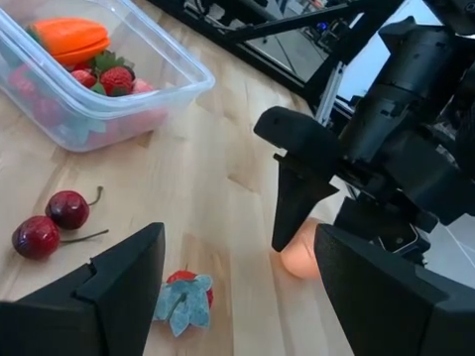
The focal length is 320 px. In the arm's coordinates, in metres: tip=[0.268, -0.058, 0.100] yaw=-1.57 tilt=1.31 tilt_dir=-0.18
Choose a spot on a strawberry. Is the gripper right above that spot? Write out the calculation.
Strawberry: pixel (187, 296)
Where the gripper would land: below the picture
Error right in the picture ~ 0.029 m
Error up in the picture ~ 0.037 m
Picture right, in the arm's axes = (cos(yaw), sin(yaw)) = (cos(-1.57), sin(-1.57)) = (0.001, -1.000)
Picture up, in the arm's axes = (-sin(yaw), cos(yaw)) = (1.000, 0.001)
Move = error right * picture right + error up * picture up = 0.029 * (0.001, -1.000) + 0.037 * (1.000, 0.001) = (0.037, -0.029) m
New position = tip + move = (0.268, -0.058) + (0.037, -0.029) = (0.305, -0.087) m
Length of the move = sqrt(0.037**2 + (-0.029)**2) = 0.047 m
Lined up (within 0.02 m)? 0.047 >= 0.02, so no
